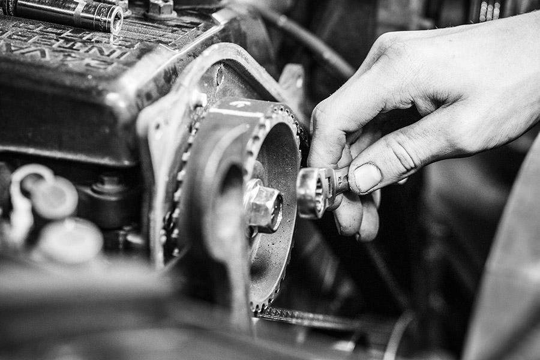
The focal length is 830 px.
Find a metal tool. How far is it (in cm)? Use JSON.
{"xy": [319, 189], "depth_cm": 43.1}
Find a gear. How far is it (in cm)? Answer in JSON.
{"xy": [258, 162], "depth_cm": 44.9}
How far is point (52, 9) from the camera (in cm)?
44.8
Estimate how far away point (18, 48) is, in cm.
41.1
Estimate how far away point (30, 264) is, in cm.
34.6
